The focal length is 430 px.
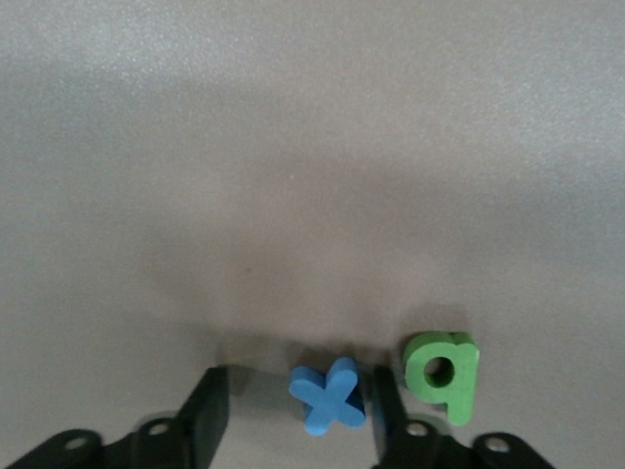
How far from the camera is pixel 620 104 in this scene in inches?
4.87

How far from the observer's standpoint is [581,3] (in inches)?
4.65

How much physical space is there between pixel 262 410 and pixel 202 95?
4.41 inches

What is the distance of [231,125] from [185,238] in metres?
0.040

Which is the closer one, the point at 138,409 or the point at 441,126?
the point at 441,126

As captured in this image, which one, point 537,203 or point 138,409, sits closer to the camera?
point 537,203

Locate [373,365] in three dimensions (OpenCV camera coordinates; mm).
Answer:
(22, 46, 151)

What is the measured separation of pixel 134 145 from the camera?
0.450ft

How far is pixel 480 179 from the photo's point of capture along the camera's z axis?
0.132 metres

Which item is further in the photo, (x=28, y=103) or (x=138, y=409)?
(x=138, y=409)

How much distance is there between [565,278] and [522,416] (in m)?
0.054

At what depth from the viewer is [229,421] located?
16.1 cm

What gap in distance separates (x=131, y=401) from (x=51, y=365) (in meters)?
0.032

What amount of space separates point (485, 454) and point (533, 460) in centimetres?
1.1

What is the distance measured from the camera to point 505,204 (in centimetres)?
13.3

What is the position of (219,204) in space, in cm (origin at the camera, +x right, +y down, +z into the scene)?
(-3.0, -1.0, 14.0)

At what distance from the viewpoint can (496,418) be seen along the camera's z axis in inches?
6.03

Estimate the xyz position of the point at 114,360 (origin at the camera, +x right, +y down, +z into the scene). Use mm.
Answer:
(-72, 46, 158)

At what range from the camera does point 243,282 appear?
146 millimetres

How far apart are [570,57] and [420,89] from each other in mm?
43

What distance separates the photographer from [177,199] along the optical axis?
0.461 feet
